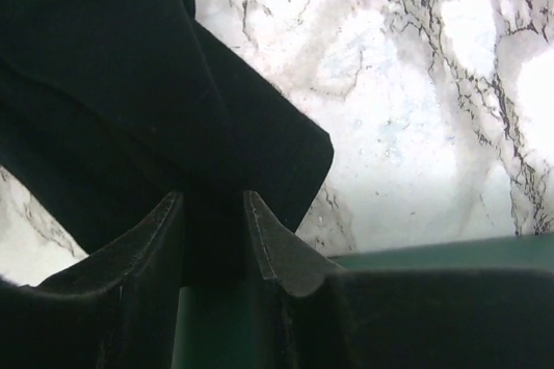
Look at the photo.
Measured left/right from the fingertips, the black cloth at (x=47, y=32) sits 2.4 inches to the left.
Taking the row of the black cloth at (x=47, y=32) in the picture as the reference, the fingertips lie below it.
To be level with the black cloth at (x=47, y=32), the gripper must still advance 1.9 inches.
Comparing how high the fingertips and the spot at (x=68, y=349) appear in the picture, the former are higher.
